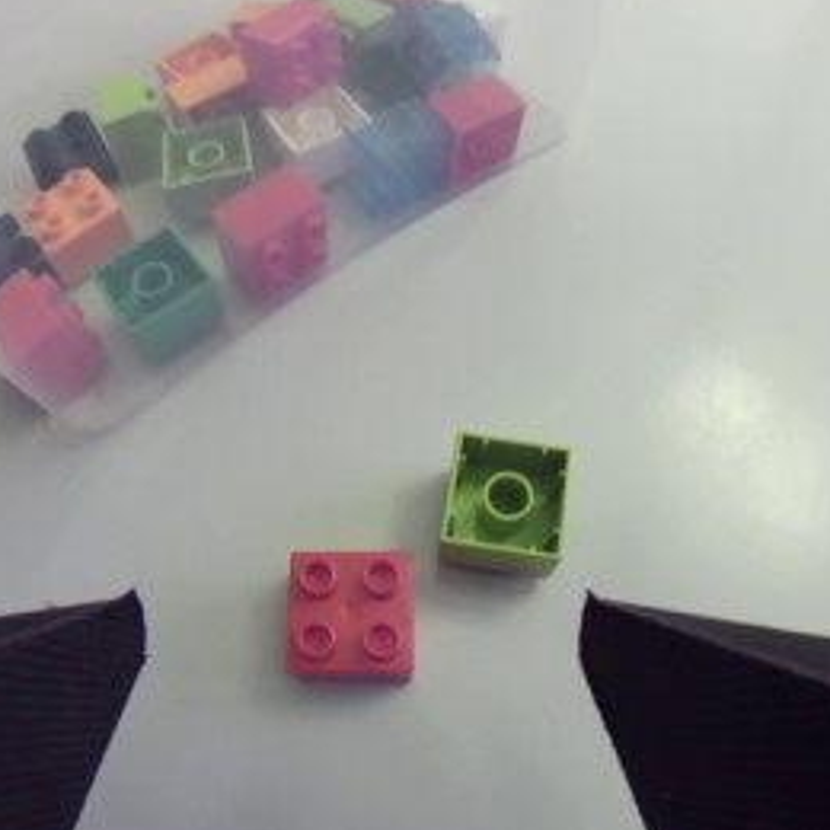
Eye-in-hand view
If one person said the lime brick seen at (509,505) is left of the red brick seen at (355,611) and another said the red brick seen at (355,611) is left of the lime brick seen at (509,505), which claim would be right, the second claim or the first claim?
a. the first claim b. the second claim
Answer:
b.
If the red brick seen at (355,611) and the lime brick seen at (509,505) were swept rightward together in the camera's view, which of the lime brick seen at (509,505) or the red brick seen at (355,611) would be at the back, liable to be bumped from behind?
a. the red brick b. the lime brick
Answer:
a.
